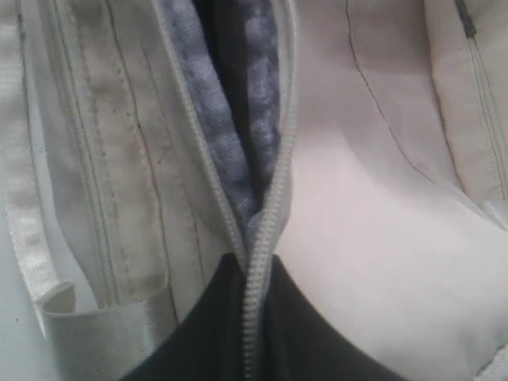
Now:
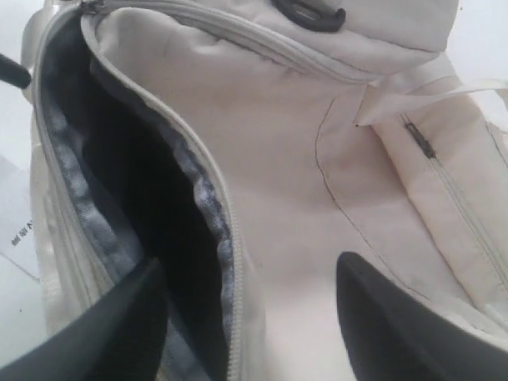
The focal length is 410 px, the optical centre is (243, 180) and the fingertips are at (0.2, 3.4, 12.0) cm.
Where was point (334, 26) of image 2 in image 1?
out of view
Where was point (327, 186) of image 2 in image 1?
[351, 41]
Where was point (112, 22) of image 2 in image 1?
out of view
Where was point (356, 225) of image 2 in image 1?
[372, 91]
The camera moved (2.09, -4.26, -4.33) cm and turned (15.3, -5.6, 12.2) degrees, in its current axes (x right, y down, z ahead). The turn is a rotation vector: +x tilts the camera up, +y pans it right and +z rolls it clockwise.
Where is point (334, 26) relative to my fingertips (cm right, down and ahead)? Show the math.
Same point in image 1: out of view, so can't triangulate
Depth ~ 25.8 cm
Right of the camera = (x - centre x) * depth / focal length = (334 - 243) * 25.8 / 410 = 5.7 cm
Down from the camera = (y - centre y) * depth / focal length = (26 - 180) * 25.8 / 410 = -9.7 cm
Offset = (right, down, depth) - fingertips = (5.7, -9.7, 25.8) - (0.2, 3.4, 12.0) = (5.5, -13.1, 13.8) cm
Between the fingers? no
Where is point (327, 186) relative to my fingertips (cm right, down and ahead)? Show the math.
Same point in image 1: (351, 41)
Lens distortion: small
Corrected for the turn = (351, 41) rotated by (-15.3, 5.6, -12.2) degrees = (367, 130)
Disparity in y = 130 - 186 = -56 px
Pixels from centre = 130 - 180 = -50 px
Depth = (focal length * move down - pixels from centre * move ahead) / disparity = (410 * (-4.26) - (-50) * (-4.33)) / (-56) = (-1746.6 - 216.5) / (-56) = -1963.1 / (-56) = 35.1 cm
Right of the camera = (x - centre x) * depth / focal length = (327 - 243) * 35.1 / 410 = 7.2 cm
Down from the camera = (y - centre y) * depth / focal length = (186 - 180) * 35.1 / 410 = 0.5 cm
Offset = (right, down, depth) - fingertips = (7.2, 0.5, 35.1) - (0.2, 3.4, 12.0) = (7.0, -2.9, 23.1) cm
Between the fingers? no
